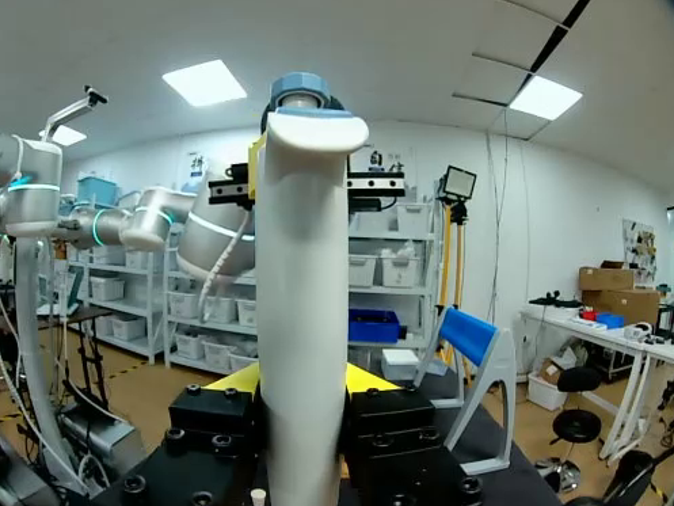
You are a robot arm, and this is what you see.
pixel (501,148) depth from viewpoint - 2.679 metres.
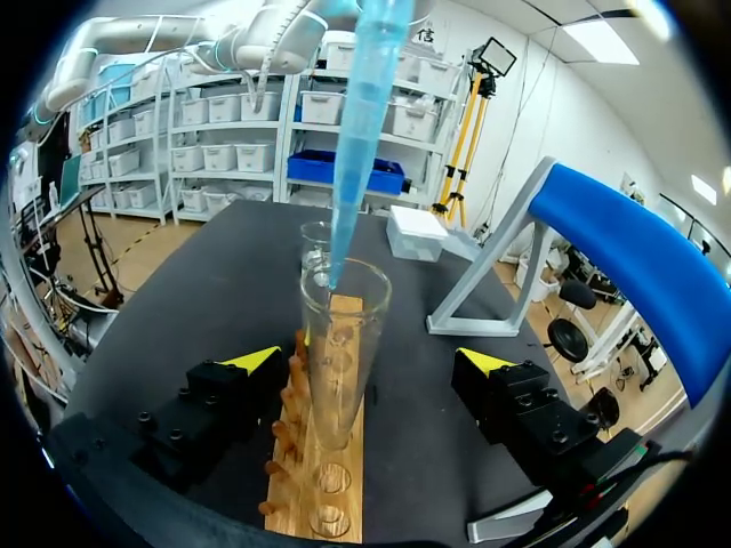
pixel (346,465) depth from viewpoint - 0.105 metres.
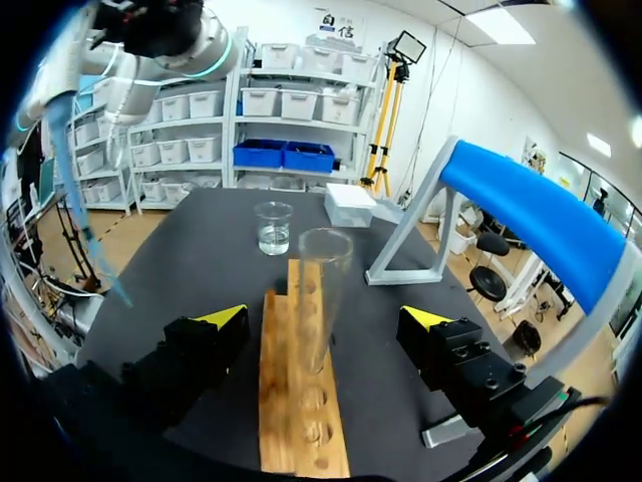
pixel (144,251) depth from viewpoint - 0.319 metres.
